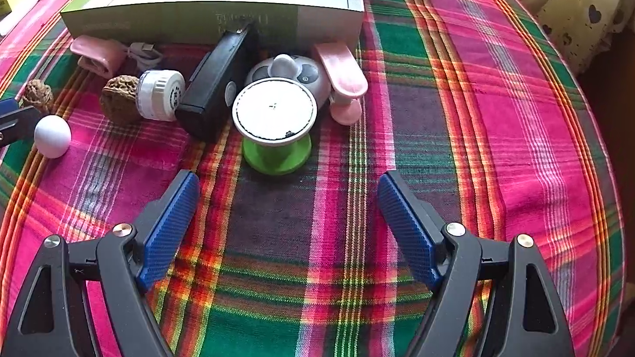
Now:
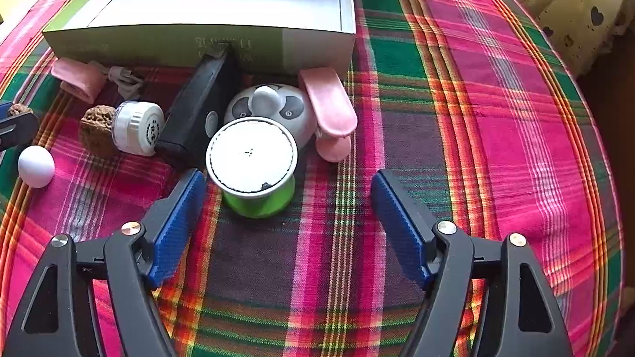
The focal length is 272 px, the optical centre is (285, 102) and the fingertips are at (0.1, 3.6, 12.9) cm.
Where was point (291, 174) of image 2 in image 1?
[311, 126]
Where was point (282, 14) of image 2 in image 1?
out of view
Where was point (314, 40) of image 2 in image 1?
[326, 17]
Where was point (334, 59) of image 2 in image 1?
[344, 34]
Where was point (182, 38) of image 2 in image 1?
[203, 15]
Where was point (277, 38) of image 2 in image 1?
[293, 15]
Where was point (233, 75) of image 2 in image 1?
[250, 50]
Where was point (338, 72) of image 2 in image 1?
[348, 46]
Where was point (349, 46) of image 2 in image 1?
[357, 27]
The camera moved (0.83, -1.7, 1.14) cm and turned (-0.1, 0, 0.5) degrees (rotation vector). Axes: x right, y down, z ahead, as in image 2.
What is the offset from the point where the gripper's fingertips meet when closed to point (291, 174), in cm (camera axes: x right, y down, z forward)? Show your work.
In image 1: (311, 126)
Lens distortion: small
Corrected for the turn = (311, 126) rotated by (0.1, 0, -0.5) degrees = (311, 125)
Disparity in y = 125 - 174 = -49 px
Pixels from centre = 125 - 102 = 23 px
Depth = (focal length · move down - pixels from centre · move ahead) / disparity = (272 · (-1.7) - 23 · 1.14) / (-49) = (-462.4 - 26.22) / (-49) = -488.62 / (-49) = 10.0 cm
Right of the camera = (x - centre x) · depth / focal length = (291 - 285) · 10.0 / 272 = 0.2 cm
Down from the camera = (y - centre y) · depth / focal length = (174 - 102) · 10.0 / 272 = 2.6 cm
Offset = (right, down, depth) - fingertips = (0.2, 2.6, 10.0) - (0.1, 3.6, 12.9) = (0.1, -1.0, -2.9) cm
Between the fingers? maybe
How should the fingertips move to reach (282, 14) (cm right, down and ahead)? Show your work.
In image 1: out of view, so can't triangulate
Depth by eye ≈ 20.0 cm
Right of the camera ≈ -0.2 cm
Down from the camera ≈ -6.7 cm
Offset = (right, down, depth) - fingertips = (-0.2, -6.7, 20.0) - (0.1, 3.6, 12.9) = (-0.3, -10.3, 7.1) cm
Between the fingers? no
